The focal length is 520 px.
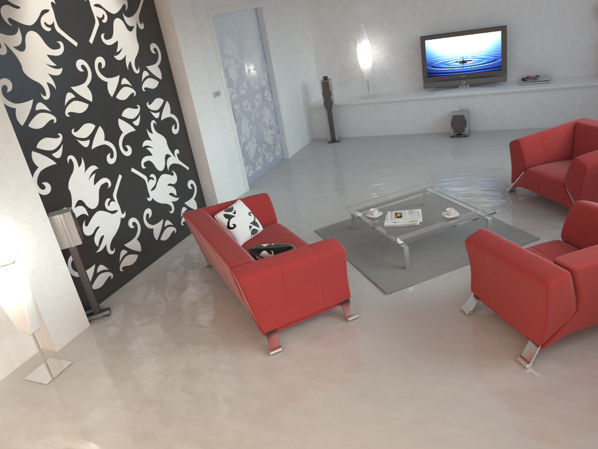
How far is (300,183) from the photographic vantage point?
25.3 ft

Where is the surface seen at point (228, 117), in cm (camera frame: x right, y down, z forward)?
(-100, -150, 730)

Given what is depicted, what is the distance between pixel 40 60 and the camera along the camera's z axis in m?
4.61

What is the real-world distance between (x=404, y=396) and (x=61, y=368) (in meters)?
2.87

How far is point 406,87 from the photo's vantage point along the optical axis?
9.43 meters

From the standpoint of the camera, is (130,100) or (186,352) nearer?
(186,352)

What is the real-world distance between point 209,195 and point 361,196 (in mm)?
1998

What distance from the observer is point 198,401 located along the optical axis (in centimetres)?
371

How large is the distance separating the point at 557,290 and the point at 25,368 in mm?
4238

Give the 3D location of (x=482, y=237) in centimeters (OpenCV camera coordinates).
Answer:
(136, 10, 384)

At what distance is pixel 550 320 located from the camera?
3.33 m

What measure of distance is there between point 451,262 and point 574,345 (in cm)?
145

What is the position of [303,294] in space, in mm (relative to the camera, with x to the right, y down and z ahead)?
(40, 565, 4161)

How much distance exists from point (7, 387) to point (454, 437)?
3522mm

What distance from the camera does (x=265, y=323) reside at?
4.08 meters

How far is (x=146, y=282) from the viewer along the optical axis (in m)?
5.58

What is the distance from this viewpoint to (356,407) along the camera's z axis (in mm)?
3415

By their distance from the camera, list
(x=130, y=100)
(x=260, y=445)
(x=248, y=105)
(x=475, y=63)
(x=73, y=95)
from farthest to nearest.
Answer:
1. (x=475, y=63)
2. (x=248, y=105)
3. (x=130, y=100)
4. (x=73, y=95)
5. (x=260, y=445)

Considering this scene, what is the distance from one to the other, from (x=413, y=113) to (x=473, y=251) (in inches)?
218

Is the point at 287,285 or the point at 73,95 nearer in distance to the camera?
the point at 287,285

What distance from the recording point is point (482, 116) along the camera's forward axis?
8.54 metres

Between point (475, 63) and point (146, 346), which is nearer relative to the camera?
point (146, 346)

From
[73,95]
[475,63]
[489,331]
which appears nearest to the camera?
[489,331]
